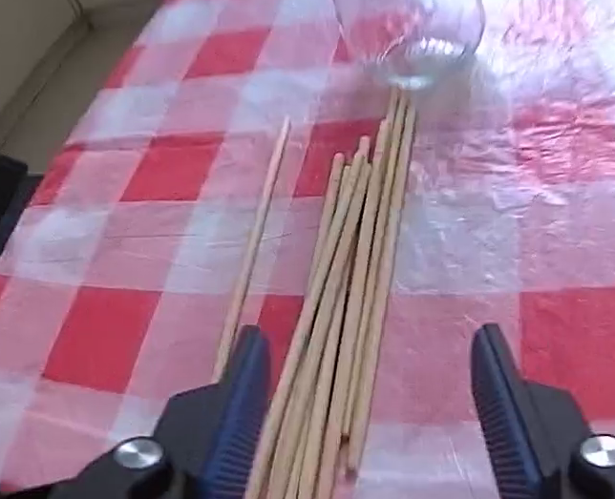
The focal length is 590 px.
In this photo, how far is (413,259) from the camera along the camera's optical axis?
0.250 metres

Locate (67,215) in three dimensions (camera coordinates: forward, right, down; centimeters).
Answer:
(34.1, -14.9, -1.9)

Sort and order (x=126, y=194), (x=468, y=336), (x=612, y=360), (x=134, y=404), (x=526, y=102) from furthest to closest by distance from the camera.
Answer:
(x=126, y=194) > (x=526, y=102) > (x=134, y=404) > (x=468, y=336) > (x=612, y=360)

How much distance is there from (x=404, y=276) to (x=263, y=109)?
15.6cm

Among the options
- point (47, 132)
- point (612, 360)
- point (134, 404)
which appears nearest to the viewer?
point (612, 360)

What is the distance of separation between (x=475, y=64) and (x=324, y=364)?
19.6 cm

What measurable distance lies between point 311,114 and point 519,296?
167 mm

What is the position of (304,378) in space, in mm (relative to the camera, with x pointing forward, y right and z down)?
(227, -2, 50)

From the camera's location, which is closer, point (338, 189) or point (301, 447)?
point (301, 447)

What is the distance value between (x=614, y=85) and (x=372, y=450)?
223 mm

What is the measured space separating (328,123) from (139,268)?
0.425 ft

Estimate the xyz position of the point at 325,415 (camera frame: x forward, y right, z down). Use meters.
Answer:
(0.217, 0.006, 0.063)

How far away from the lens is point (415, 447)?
199 millimetres

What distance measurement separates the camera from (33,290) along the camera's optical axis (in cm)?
30.8

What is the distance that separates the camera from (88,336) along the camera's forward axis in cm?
27.7

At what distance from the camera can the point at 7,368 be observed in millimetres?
279

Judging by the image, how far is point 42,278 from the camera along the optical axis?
0.313 metres

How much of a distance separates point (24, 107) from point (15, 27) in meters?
0.206

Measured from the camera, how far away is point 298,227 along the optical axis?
11.13 inches

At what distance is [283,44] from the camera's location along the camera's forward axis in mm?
387

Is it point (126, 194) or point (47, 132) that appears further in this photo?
point (47, 132)

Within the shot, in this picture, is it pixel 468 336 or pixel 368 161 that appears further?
pixel 368 161

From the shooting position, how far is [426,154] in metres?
0.286
